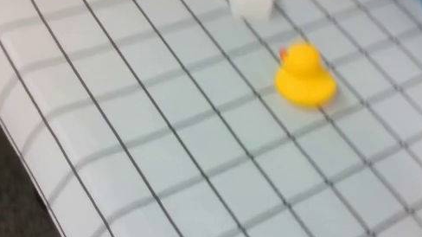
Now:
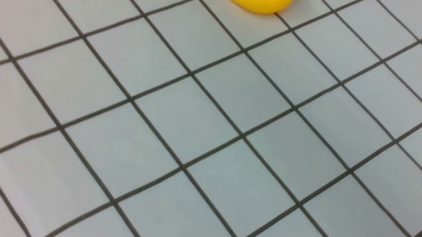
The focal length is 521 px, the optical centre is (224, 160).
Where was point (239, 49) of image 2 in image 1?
[289, 137]
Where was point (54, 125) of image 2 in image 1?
[151, 196]
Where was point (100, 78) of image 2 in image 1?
[185, 161]
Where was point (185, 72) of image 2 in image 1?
[246, 156]
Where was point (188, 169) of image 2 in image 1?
[247, 231]
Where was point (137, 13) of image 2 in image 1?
[211, 108]
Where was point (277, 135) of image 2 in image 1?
[315, 206]
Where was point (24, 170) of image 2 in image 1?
[133, 230]
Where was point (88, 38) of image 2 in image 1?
[177, 131]
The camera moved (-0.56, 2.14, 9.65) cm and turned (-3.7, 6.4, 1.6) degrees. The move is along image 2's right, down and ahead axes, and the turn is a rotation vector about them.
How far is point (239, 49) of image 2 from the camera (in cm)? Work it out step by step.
Match in image 1: (289, 137)
Lens distortion: small
Corrected for the turn = (289, 137) rotated by (3.7, -6.4, -1.6) degrees = (230, 102)
Shift in y = 102 - 49 = 53 px
Pixels from centre = 102 - 160 = -58 px
Depth = (focal length * move down - pixels from centre * move ahead) / shift = (521 * 2.14 - (-58) * 9.65) / 53 = (1114.94 - (-559.7)) / 53 = 1674.64 / 53 = 31.6 cm
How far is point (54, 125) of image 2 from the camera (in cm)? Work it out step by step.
Match in image 1: (151, 196)
Lens distortion: small
Corrected for the turn = (151, 196) rotated by (3.7, -6.4, -1.6) degrees = (91, 166)
Shift in y = 166 - 125 = 41 px
Pixels from centre = 166 - 160 = 6 px
Depth = (focal length * move down - pixels from centre * move ahead) / shift = (521 * 2.14 - 6 * 9.65) / 41 = (1114.94 - 57.9) / 41 = 1057.04 / 41 = 25.8 cm
